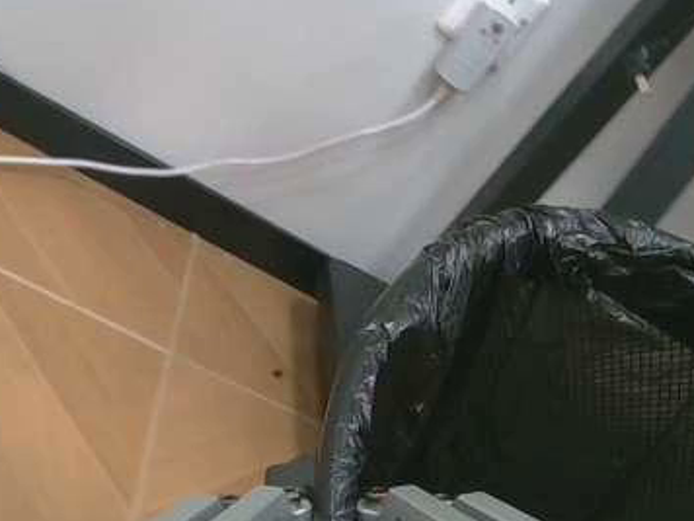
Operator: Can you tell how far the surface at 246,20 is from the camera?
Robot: 80.5 centimetres
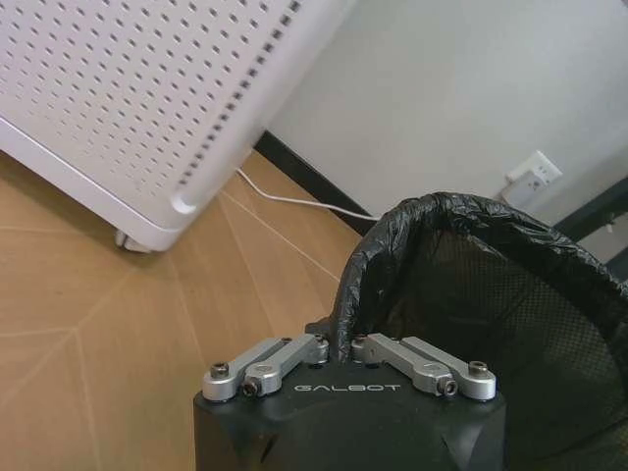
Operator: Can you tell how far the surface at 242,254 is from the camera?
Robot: 70.0 centimetres
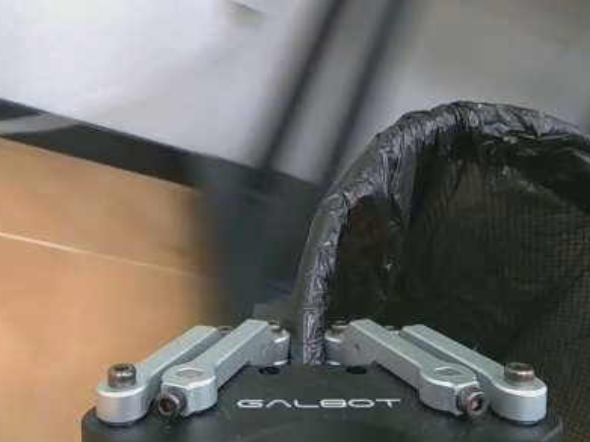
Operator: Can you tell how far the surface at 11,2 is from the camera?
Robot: 77.1 centimetres
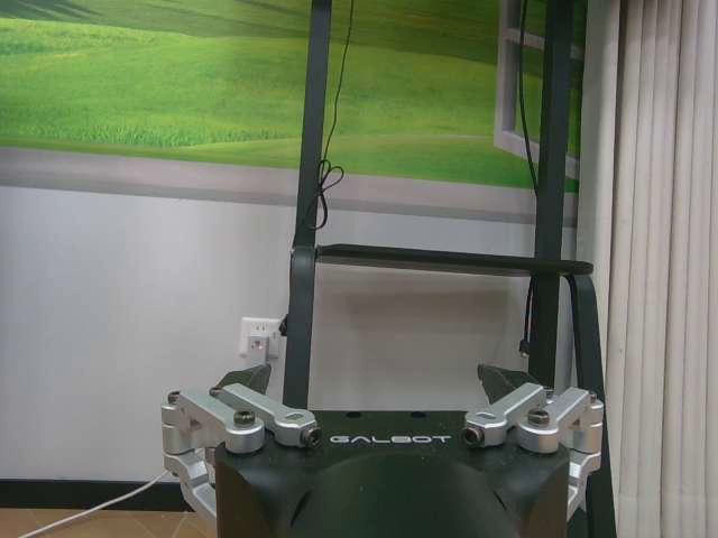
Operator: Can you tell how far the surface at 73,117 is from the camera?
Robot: 94.8 centimetres
